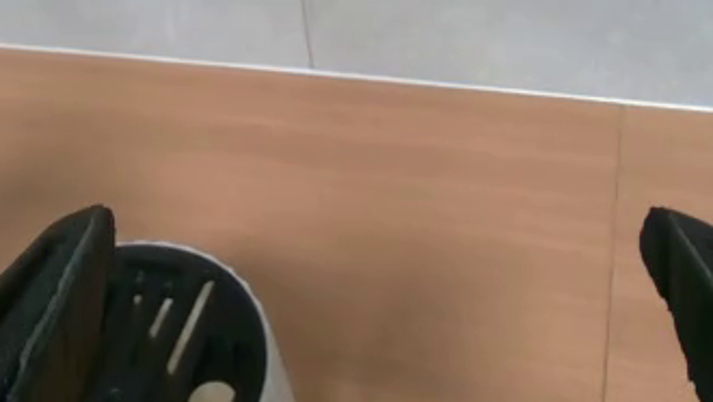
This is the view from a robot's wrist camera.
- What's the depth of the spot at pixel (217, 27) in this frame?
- It's roughly 74.1cm from the lens.
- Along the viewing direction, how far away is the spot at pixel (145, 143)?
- I'd estimate 71.0cm.
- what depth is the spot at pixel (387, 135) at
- The depth is 67.6cm.
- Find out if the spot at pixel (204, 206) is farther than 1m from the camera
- No
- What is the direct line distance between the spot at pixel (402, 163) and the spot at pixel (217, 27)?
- About 25.7cm, straight-line.
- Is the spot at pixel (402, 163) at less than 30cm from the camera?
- No
